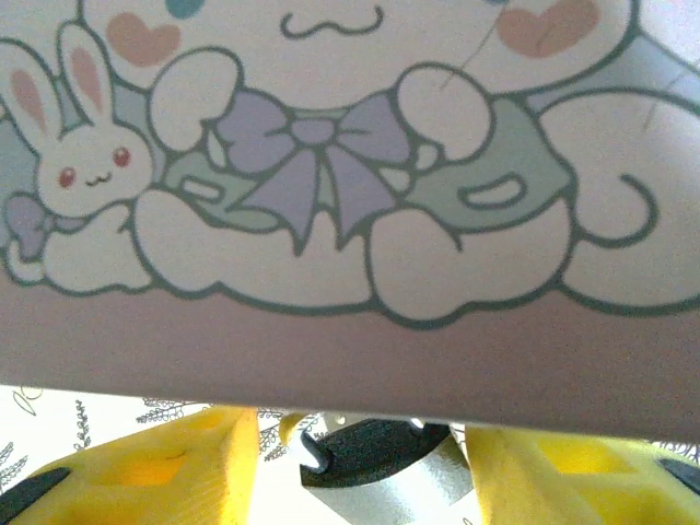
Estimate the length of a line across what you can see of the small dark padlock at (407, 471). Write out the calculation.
Actual size ≈ 3.5 cm
Endpoints: (301, 471), (468, 471)
Size in the image = 468 − 301 = 167 px
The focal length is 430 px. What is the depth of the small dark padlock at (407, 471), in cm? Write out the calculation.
Depth = focal length × actual size ÷ size in the image = 430 × 3.5 ÷ 167 = 9.0 cm
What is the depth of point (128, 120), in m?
0.047
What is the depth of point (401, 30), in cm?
4.4
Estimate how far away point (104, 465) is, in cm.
6.6
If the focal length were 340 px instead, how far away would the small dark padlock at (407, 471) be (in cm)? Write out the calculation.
Depth = focal length × actual size ÷ size in the image = 340 × 3.5 ÷ 167 = 7.1 cm
